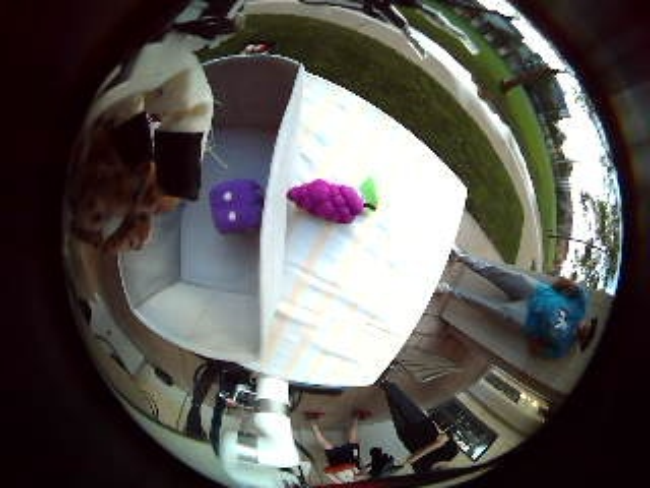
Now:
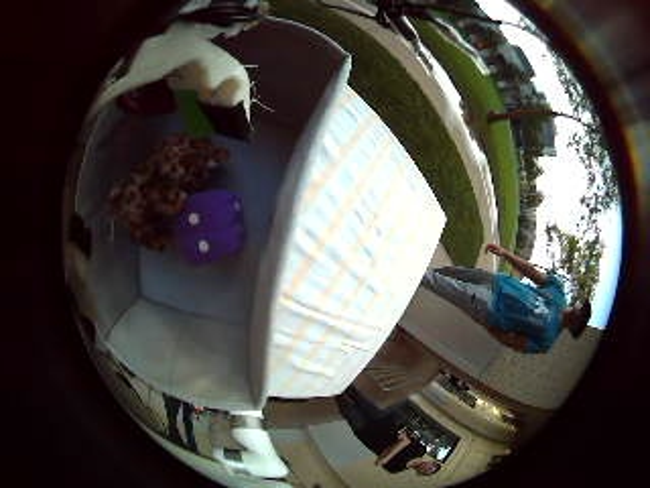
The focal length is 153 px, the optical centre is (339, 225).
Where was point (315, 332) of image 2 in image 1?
[338, 311]
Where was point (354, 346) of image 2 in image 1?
[381, 329]
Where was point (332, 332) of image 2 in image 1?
[355, 312]
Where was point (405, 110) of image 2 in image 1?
[414, 96]
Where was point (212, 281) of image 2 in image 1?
[240, 259]
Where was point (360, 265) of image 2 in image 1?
[375, 240]
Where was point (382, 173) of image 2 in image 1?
[383, 151]
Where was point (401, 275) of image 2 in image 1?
[423, 251]
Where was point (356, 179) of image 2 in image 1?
[357, 161]
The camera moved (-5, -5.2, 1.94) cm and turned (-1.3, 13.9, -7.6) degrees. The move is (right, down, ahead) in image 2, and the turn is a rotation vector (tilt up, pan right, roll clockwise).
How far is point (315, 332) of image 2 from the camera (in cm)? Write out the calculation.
Same point in image 1: (338, 311)
Lens distortion: too large to triangulate
Depth ≈ 27.4 cm
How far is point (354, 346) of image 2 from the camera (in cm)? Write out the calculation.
Same point in image 1: (381, 329)
Lens distortion: too large to triangulate
Depth ≈ 33.1 cm
